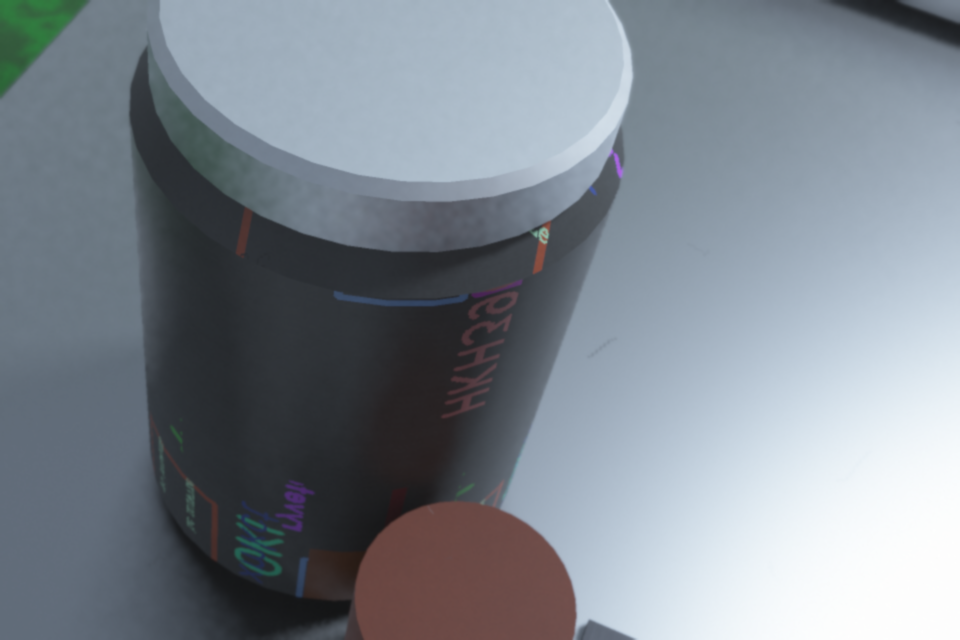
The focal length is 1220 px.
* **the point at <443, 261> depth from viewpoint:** 0.190 meters.
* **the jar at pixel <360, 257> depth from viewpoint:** 0.187 meters.
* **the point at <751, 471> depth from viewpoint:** 0.317 meters.
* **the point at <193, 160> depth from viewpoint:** 0.188 meters.
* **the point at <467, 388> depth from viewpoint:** 0.215 meters.
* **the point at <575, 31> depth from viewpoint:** 0.206 meters.
